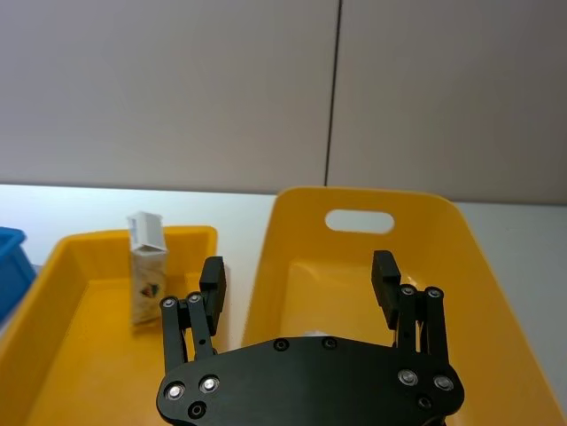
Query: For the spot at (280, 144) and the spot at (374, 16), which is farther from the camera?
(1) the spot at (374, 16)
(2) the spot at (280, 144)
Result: 2
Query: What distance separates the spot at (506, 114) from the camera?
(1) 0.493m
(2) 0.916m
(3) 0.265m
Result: 1
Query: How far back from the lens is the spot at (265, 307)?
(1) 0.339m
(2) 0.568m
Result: 1
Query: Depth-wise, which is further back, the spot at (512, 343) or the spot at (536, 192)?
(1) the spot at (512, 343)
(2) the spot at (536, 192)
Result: 2
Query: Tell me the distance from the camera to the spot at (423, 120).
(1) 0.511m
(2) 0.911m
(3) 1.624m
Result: 1
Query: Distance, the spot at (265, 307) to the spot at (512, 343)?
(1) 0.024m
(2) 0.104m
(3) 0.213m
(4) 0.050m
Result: 3
